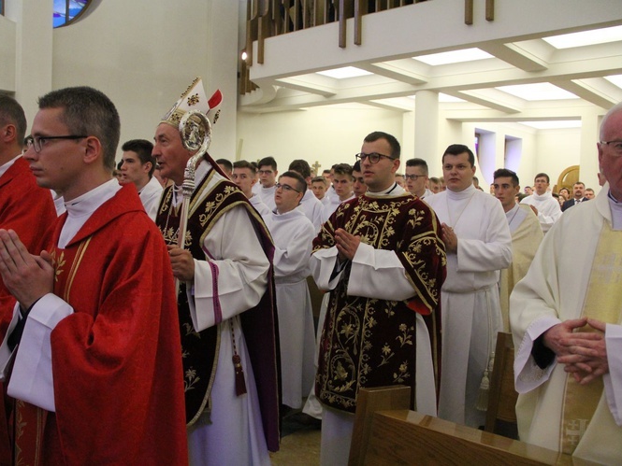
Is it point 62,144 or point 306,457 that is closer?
point 62,144

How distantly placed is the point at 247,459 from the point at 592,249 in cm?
186

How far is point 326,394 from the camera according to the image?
3751 mm

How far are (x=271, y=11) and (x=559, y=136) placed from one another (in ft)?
53.7

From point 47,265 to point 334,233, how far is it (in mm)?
2288

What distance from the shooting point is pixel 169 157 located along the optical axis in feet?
9.95

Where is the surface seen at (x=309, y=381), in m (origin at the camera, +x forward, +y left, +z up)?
(5.72, 0.02, -1.37)

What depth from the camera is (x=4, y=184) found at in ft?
10.2

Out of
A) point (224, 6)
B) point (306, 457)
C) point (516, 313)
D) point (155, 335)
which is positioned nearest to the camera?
point (155, 335)

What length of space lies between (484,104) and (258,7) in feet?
19.9

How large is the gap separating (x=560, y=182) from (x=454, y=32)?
17.0m

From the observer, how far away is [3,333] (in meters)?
2.77

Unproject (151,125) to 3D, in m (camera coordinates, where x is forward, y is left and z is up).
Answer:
(14.75, 3.80, 2.57)

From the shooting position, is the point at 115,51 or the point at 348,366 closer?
the point at 348,366

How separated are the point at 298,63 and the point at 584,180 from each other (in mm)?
8215

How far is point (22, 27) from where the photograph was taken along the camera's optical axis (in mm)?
11354

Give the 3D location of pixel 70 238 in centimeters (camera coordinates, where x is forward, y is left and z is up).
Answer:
(220, 86, -2)

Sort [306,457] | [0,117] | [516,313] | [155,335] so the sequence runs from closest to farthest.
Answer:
[155,335] < [516,313] < [0,117] < [306,457]

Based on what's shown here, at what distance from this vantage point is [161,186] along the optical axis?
18.8ft

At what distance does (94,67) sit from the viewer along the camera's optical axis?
13337 mm

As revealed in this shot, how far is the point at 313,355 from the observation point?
19.2 feet

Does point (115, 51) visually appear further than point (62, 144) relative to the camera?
Yes

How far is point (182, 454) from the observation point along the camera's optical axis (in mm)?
2078
